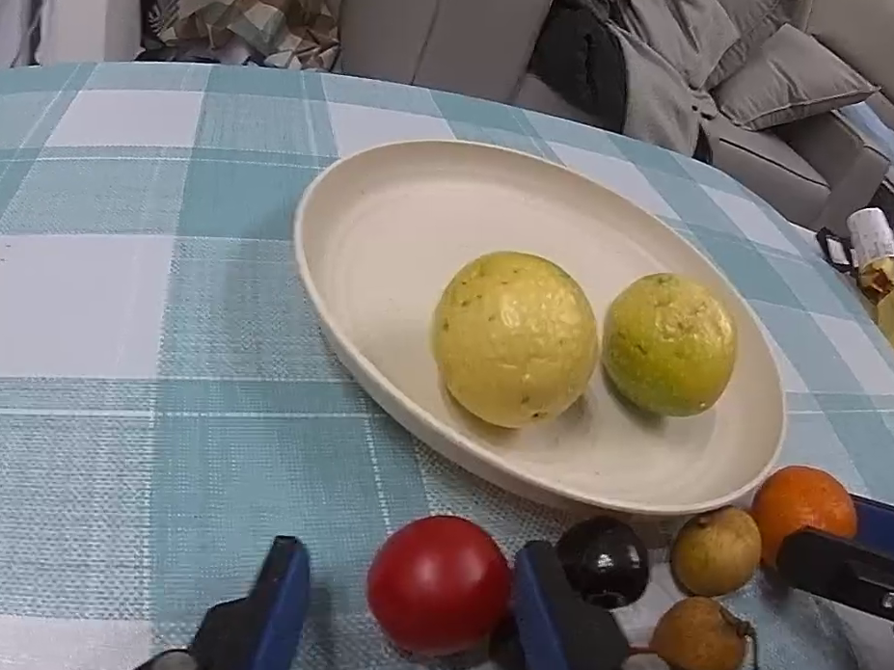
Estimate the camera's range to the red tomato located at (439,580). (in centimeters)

11.8 cm

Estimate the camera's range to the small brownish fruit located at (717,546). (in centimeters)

14.8 cm

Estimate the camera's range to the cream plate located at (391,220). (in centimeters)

23.4 cm

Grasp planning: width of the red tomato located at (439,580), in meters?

0.030 m

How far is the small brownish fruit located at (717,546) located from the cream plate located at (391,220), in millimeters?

172 mm

